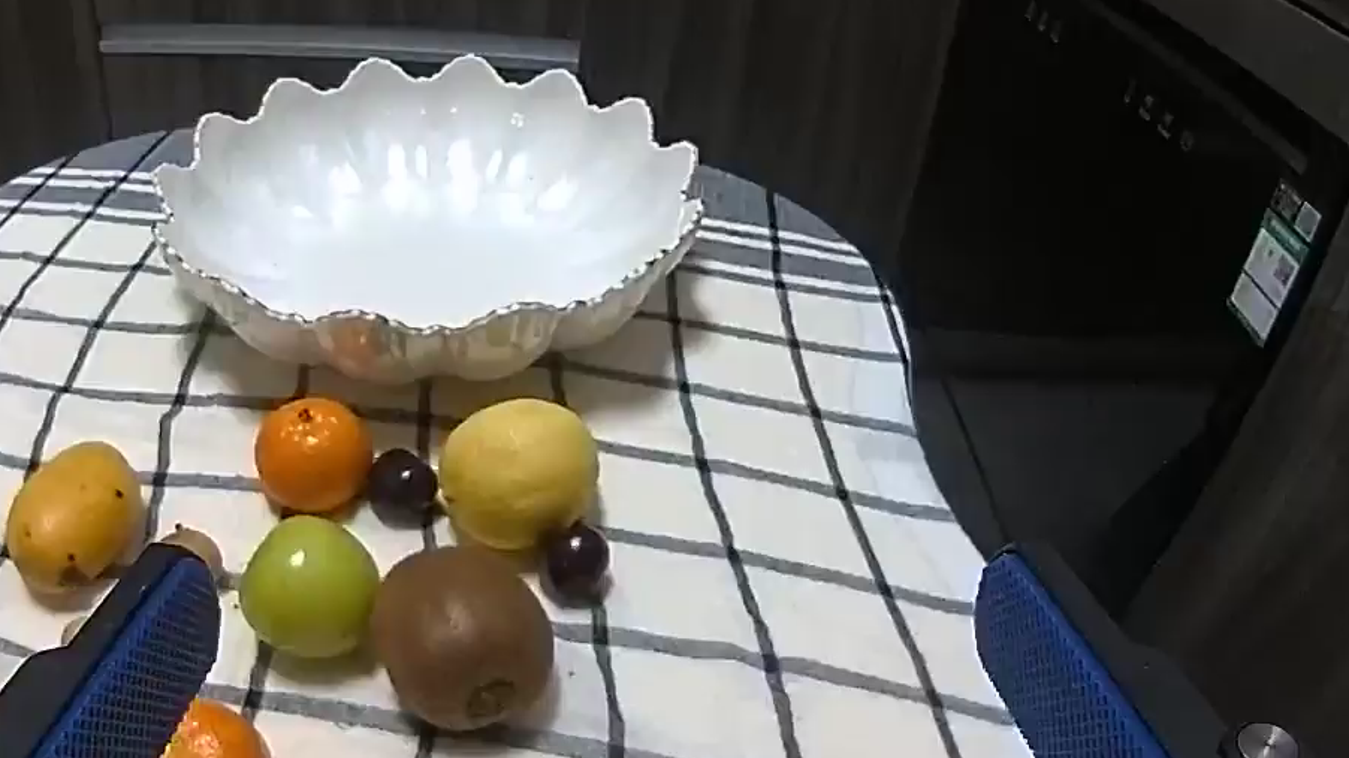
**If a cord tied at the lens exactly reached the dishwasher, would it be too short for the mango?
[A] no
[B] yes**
[A]

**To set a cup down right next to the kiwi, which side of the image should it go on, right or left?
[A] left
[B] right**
[A]

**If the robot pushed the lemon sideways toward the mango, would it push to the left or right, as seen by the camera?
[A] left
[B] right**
[A]

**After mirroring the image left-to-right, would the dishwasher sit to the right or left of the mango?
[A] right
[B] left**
[B]

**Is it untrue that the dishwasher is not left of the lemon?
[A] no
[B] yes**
[A]

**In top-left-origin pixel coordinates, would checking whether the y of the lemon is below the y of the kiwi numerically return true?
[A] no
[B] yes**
[B]

